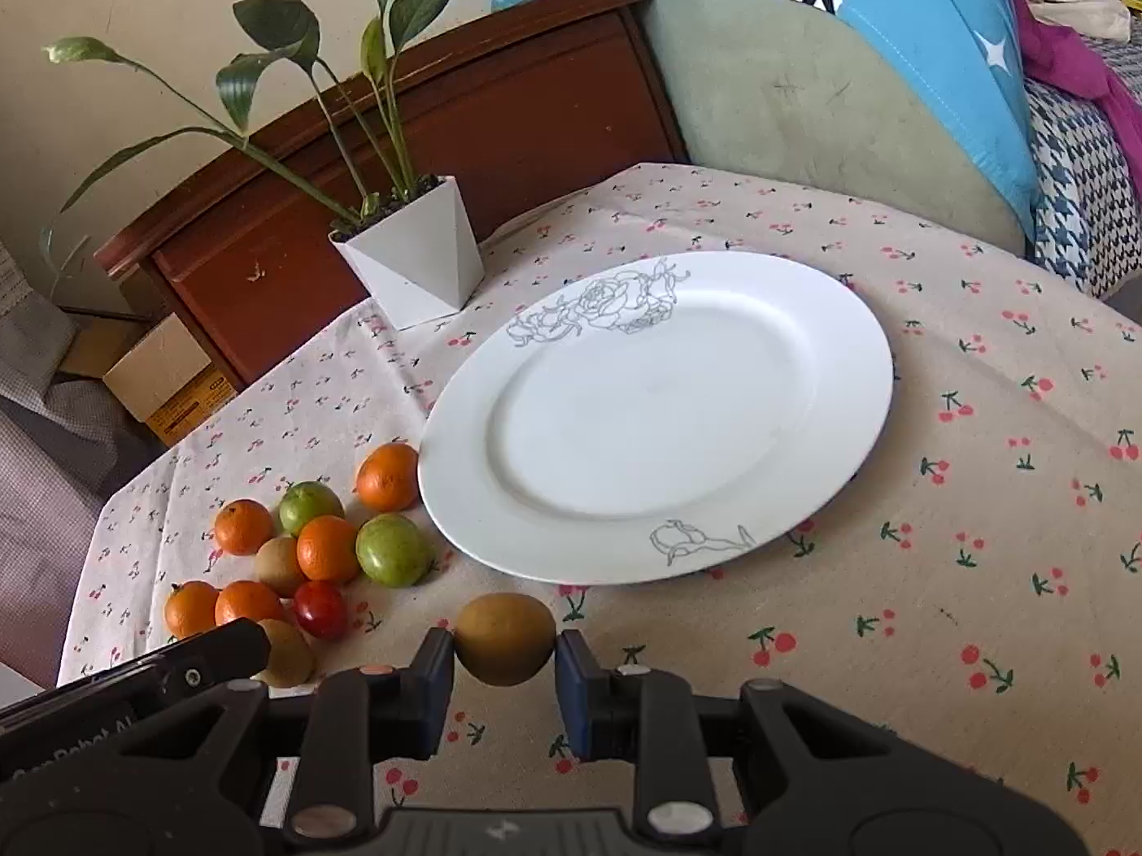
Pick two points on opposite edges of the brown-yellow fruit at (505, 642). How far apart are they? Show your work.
Physical size ≈ 2.2 cm
Edge pixels: (499, 593), (512, 686)
Size in the image = √((512 − 499)² + (686 − 593)²) = 94 px
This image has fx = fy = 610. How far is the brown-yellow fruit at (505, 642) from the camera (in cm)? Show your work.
Depth = focal length × physical size ÷ size in the image = 610 × 2.2 ÷ 94 = 14.3 cm
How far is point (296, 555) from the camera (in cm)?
25.1
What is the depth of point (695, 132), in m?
0.449
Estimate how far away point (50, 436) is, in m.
0.477
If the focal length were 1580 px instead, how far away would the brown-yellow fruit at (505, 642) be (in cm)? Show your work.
Depth = focal length × physical size ÷ size in the image = 1580 × 2.2 ÷ 94 = 37.0 cm
